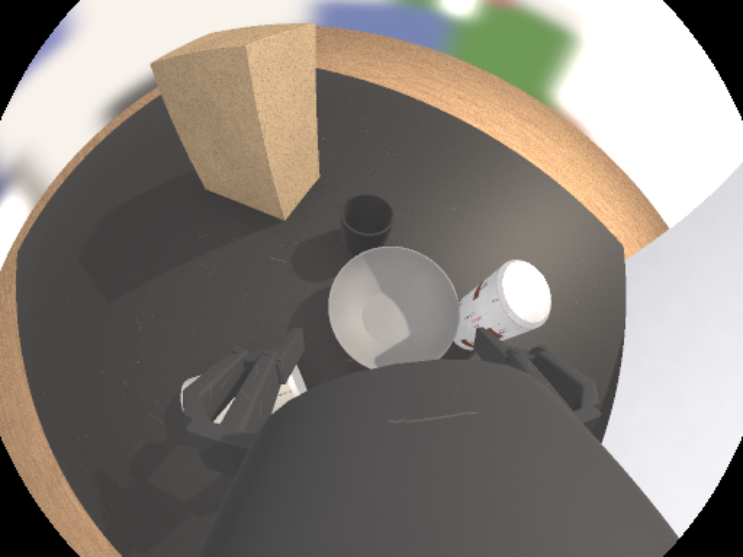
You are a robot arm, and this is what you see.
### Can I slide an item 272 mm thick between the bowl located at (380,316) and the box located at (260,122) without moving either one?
no

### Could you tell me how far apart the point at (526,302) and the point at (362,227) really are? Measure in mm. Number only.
231

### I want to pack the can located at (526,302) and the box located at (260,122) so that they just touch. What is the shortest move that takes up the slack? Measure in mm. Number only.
253

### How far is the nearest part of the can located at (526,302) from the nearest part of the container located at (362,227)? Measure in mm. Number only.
114

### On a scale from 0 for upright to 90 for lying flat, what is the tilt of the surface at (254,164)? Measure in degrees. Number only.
0

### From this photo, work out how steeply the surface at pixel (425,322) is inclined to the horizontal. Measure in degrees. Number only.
33

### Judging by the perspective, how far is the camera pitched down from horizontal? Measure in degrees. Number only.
65

